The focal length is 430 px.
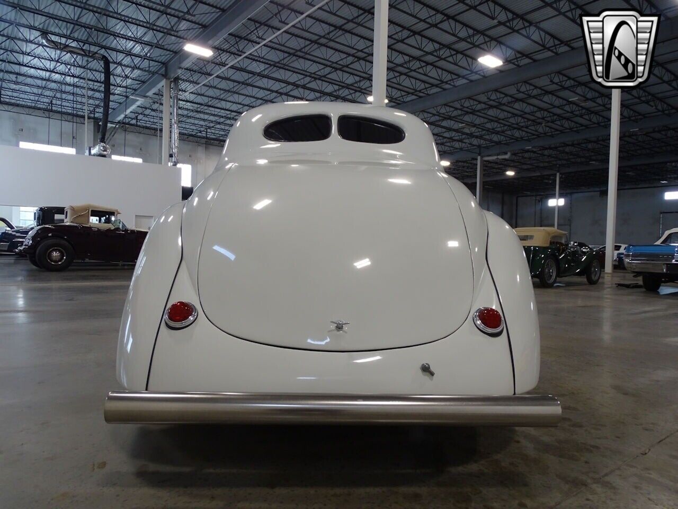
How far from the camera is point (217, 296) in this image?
1.50 metres

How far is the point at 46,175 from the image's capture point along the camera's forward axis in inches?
653

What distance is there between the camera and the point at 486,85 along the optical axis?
16500 millimetres

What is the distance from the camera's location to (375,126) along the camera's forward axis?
9.32 ft

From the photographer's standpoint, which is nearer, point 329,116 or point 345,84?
point 329,116

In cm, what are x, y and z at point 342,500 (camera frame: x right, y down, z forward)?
(1, 78, 137)

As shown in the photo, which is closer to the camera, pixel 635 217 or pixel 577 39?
pixel 577 39

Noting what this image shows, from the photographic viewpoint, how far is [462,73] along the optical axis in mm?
17125

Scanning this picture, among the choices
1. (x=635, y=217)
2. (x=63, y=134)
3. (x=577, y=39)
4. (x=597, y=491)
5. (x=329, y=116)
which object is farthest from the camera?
(x=635, y=217)

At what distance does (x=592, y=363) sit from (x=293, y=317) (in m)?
2.61

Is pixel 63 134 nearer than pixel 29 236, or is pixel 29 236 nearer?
pixel 29 236

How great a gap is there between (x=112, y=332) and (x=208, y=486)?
2851 mm

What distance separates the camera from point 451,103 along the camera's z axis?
19750mm

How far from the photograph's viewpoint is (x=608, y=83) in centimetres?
870

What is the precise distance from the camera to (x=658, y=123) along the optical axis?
2017 centimetres

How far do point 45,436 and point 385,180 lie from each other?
1.78 meters

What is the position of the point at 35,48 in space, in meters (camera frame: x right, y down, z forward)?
(-11.42, -7.74, 16.09)

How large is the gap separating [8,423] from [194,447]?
91 centimetres

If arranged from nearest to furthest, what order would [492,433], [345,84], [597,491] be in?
[597,491], [492,433], [345,84]

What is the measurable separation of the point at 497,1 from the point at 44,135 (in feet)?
78.4

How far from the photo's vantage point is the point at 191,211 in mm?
1792

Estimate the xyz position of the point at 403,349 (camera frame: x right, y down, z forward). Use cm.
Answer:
(22, 32, 144)

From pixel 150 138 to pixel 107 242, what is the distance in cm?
1922
